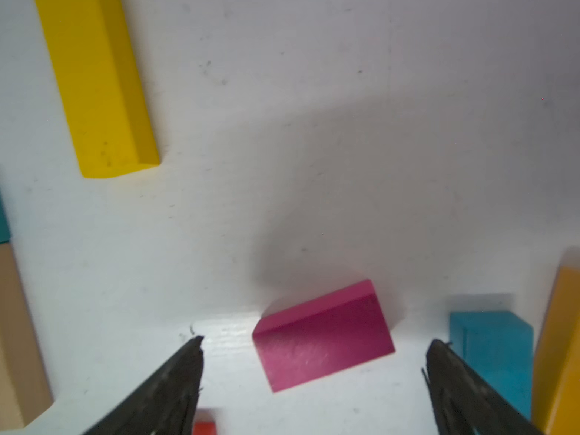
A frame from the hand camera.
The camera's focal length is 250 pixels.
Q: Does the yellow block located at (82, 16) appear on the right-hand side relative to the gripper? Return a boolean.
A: false
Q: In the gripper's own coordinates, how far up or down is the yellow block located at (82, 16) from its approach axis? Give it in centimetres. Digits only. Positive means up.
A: 11.0
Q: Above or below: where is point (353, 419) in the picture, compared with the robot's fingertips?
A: below
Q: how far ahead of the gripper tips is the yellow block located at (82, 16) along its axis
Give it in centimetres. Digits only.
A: 6.9
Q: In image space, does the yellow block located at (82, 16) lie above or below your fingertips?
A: above
